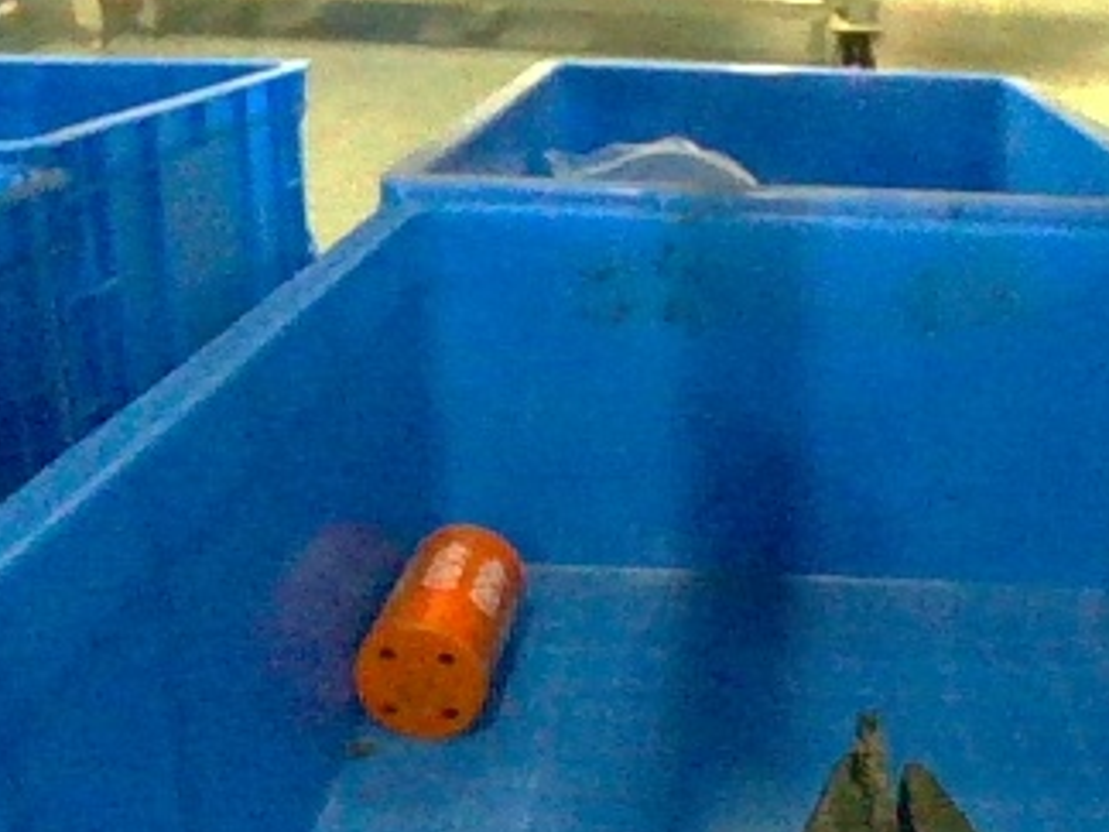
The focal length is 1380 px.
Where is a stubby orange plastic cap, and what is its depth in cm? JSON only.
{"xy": [429, 655], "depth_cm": 45.4}
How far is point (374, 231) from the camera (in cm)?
49.2
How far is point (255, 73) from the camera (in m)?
0.99
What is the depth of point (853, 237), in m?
0.54
